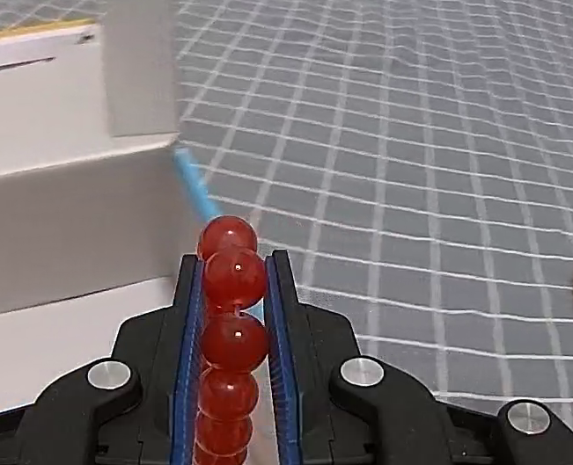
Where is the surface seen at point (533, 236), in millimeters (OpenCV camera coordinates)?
(229, 10, 466)

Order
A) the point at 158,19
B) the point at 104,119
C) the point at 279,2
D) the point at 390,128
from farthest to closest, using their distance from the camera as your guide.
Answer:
the point at 279,2 → the point at 390,128 → the point at 104,119 → the point at 158,19

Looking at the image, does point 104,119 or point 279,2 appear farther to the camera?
point 279,2

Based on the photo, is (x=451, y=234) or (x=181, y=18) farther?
(x=181, y=18)

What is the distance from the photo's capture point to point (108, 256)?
13.05 inches

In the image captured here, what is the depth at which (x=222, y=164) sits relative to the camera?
1.571 feet

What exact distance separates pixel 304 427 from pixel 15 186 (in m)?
0.24

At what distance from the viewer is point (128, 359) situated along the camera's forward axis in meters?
0.08

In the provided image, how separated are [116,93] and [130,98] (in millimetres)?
51

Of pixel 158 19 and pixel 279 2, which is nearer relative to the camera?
pixel 158 19

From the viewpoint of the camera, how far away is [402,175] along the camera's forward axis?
50.9 centimetres

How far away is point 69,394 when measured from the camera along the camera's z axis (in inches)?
2.73

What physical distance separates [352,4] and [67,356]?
69.6 centimetres

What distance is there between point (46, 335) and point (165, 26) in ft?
0.69

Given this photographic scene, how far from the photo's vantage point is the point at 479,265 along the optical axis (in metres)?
0.43

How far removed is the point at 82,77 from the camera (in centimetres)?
46.7

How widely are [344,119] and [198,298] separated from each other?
489 millimetres

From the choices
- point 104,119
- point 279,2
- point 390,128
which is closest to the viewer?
point 104,119

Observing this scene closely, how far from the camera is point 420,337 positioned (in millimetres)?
372

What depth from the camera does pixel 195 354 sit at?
0.09 metres

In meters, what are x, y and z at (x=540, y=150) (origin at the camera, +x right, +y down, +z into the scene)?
(0.301, -0.085, 0.583)

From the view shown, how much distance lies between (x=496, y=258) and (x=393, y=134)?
185 mm

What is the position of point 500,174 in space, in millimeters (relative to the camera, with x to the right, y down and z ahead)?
(223, -54, 532)
